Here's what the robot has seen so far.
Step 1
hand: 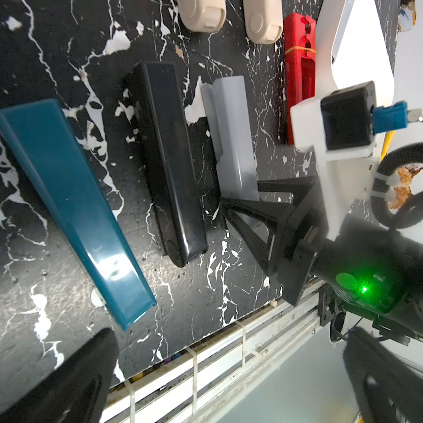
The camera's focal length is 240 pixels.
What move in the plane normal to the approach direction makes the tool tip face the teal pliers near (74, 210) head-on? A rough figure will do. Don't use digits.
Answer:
three inches left, then one inch up
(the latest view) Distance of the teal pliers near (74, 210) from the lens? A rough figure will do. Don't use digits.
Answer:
five inches
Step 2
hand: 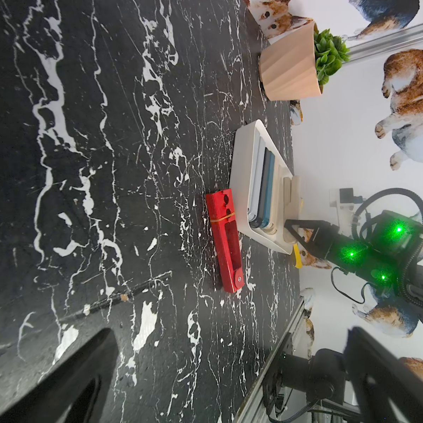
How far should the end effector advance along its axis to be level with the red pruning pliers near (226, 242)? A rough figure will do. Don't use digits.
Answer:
nine inches
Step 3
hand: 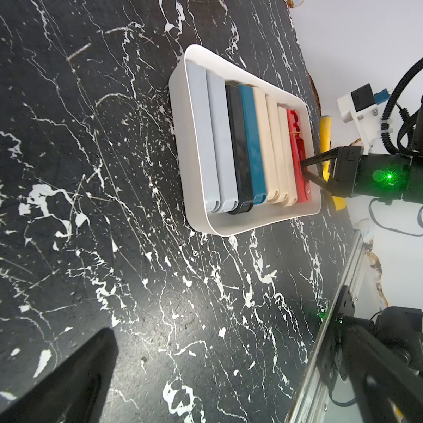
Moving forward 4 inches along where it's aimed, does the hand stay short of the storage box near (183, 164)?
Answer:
yes
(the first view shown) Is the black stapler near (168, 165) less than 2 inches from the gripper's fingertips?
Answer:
no
